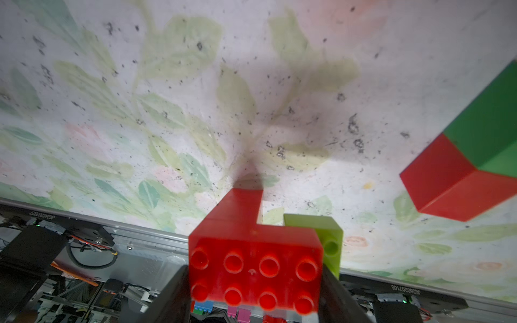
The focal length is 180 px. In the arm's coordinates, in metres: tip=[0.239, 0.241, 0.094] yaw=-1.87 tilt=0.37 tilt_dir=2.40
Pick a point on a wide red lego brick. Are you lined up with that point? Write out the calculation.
Wide red lego brick: at (255, 265)
Going straight down, the gripper lands at: (254, 272)
Gap right in the image ~ 0.001 m
Gap up in the image ~ 0.015 m
Image right, in the arm's axes = (cos(yaw), sin(yaw)) = (cos(-1.87), sin(-1.87)) = (-0.295, -0.956)
Image up, in the arm's axes = (-sin(yaw), cos(yaw)) = (0.956, -0.295)
Move = gap right * image right + gap up * image up = 0.001 * (-0.295, -0.956) + 0.015 * (0.956, -0.295) = (0.014, -0.005) m
Target = tip + move = (0.239, 0.241) + (0.014, -0.005) = (0.253, 0.236) m
Length of the move = sqrt(0.014**2 + (-0.005)**2) = 0.015 m
Lined up (within 0.02 m)? 0.015 < 0.02, so yes
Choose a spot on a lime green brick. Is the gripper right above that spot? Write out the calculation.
Lime green brick: at (329, 232)
Going straight down, the gripper lands at: (254, 272)
Gap right in the image ~ 0.041 m
Gap up in the image ~ 0.000 m
Image right, in the arm's axes = (cos(yaw), sin(yaw)) = (cos(-1.87), sin(-1.87)) = (-0.295, -0.956)
Image up, in the arm's axes = (-sin(yaw), cos(yaw)) = (0.956, -0.295)
Move = gap right * image right + gap up * image up = 0.041 * (-0.295, -0.956) + 0.000 * (0.956, -0.295) = (-0.012, -0.039) m
Target = tip + move = (0.239, 0.241) + (-0.012, -0.039) = (0.227, 0.202) m
Length of the move = sqrt((-0.012)**2 + (-0.039)**2) = 0.041 m
Lined up (within 0.02 m)? 0.041 >= 0.02, so no
